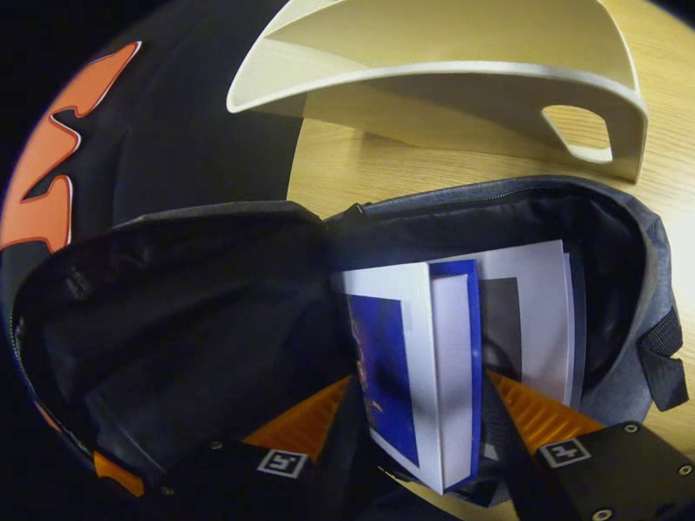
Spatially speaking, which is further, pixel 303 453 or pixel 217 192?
pixel 217 192

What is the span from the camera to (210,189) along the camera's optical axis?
1.470ft

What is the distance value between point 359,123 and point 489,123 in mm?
98

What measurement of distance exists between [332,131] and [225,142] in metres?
0.199

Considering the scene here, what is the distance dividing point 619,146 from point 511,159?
4.32 inches

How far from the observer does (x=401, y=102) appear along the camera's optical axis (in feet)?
0.363

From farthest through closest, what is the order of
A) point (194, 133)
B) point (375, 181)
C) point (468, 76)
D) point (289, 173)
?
point (289, 173) > point (194, 133) > point (375, 181) > point (468, 76)

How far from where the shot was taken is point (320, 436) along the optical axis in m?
0.082

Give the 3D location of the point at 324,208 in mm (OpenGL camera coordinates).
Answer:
(-35, 85, -402)

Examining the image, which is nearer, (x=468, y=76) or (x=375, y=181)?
(x=468, y=76)

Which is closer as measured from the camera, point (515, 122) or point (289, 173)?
point (515, 122)

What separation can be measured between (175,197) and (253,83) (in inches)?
12.96

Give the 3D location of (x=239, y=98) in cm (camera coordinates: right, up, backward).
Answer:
(-8.5, 13.1, -16.0)

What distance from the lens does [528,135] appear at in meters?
0.111

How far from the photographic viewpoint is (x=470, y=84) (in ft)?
0.224

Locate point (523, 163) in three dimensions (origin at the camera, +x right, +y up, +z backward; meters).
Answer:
(0.124, 0.084, -0.166)

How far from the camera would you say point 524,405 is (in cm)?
8.0

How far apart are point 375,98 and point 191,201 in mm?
429

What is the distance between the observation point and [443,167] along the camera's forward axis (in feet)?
0.745

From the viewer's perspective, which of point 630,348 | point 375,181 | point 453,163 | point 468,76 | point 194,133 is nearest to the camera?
point 468,76

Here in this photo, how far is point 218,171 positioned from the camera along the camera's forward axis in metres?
0.445

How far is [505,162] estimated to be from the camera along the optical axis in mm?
177

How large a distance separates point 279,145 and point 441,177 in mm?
370
